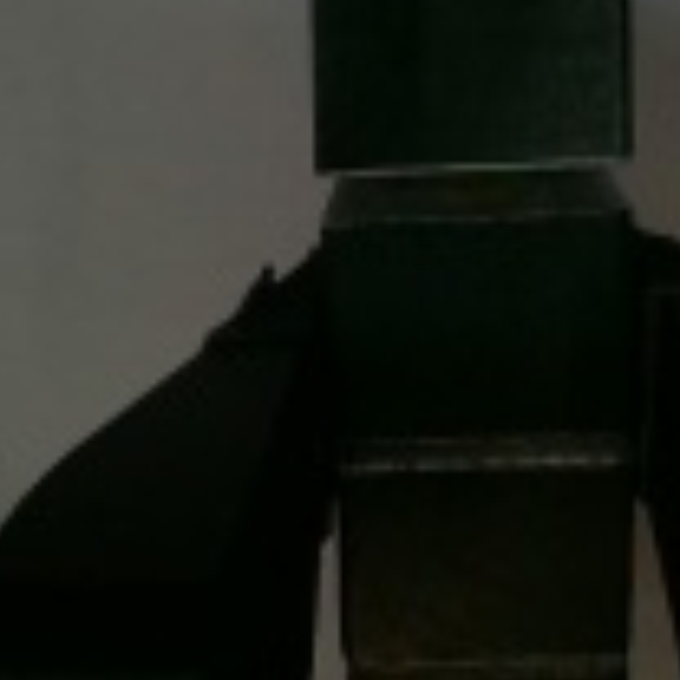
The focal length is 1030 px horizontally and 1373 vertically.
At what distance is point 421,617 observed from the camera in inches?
4.38

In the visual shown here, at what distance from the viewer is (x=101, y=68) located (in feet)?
0.678

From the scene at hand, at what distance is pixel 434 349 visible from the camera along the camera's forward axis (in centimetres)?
10.5

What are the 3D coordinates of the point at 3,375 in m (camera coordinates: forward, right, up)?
(0.237, -0.075, -0.005)

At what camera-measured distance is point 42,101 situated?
8.38 inches

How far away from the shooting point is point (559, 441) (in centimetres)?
10.6

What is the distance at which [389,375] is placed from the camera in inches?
4.19

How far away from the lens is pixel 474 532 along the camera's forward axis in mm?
109

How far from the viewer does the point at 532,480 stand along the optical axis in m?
0.107

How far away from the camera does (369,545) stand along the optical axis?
0.361 ft
